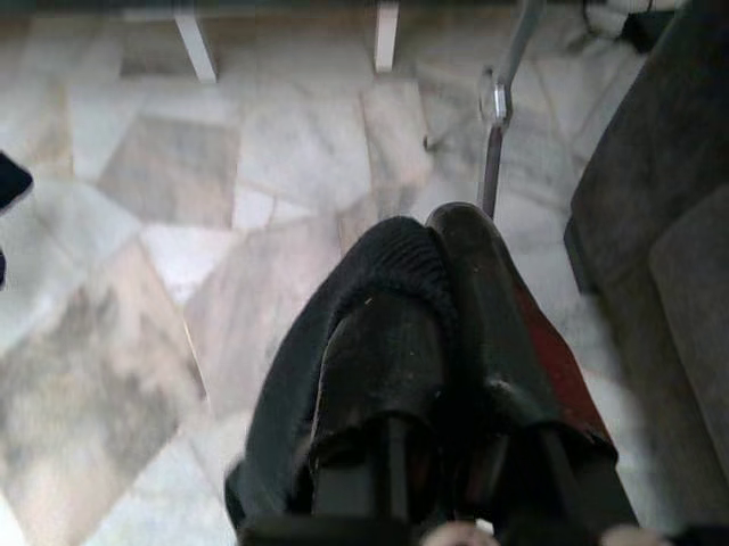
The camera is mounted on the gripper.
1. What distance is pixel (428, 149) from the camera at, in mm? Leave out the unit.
948
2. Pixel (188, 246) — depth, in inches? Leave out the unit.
33.5
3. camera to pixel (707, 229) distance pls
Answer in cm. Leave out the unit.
45.6
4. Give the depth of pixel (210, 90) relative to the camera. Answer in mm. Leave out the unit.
1011
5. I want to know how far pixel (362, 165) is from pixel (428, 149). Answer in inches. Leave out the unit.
5.6
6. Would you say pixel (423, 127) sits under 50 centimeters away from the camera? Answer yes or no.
No
